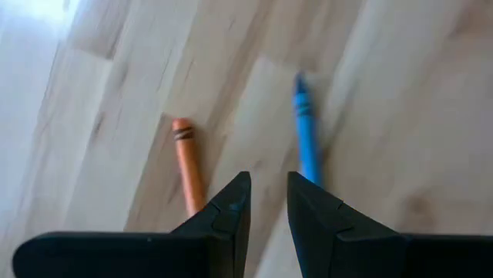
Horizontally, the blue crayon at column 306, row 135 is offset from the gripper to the right.
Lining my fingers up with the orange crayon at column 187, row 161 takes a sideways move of 4.5 cm left.
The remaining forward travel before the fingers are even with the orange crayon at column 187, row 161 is 3.3 cm.
